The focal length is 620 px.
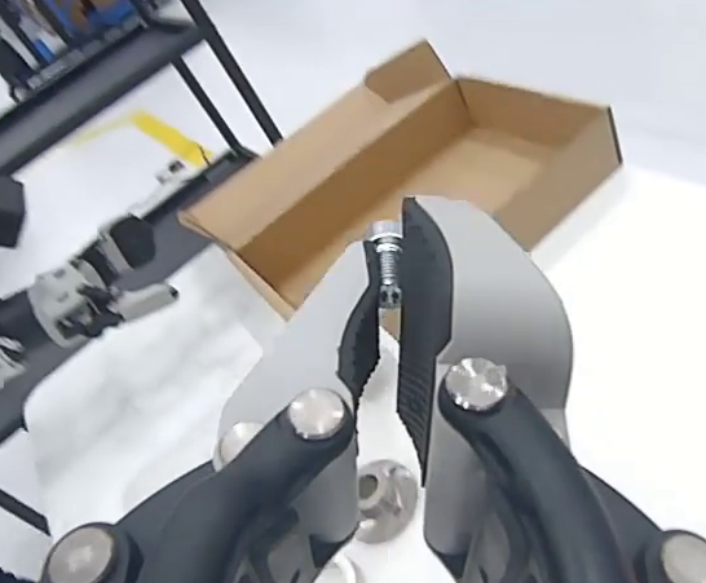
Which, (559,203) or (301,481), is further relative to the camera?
(559,203)

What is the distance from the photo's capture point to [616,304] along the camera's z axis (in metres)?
0.46

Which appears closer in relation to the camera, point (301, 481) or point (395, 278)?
point (301, 481)

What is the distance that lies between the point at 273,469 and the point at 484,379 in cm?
3.1

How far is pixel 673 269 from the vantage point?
1.486 ft

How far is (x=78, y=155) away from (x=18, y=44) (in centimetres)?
92.8

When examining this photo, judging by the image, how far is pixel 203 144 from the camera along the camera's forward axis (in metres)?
2.42

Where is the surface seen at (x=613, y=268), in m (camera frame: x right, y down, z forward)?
(0.201, -0.012, 0.479)

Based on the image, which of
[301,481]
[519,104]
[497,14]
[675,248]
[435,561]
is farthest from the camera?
[497,14]

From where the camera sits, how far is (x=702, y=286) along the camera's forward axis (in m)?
0.43

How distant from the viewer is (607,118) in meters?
0.51

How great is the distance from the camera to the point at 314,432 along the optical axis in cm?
8.4

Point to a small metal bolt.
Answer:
(383, 246)

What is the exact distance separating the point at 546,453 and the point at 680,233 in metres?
0.46

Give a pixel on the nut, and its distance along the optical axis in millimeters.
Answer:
[383, 487], 427 millimeters

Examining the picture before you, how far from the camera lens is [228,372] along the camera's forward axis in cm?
59.9

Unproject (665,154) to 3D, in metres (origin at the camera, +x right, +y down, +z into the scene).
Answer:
(0.696, -0.291, 1.328)

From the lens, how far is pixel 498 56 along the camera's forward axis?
192.8 cm

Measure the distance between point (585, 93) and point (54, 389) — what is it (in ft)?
4.68
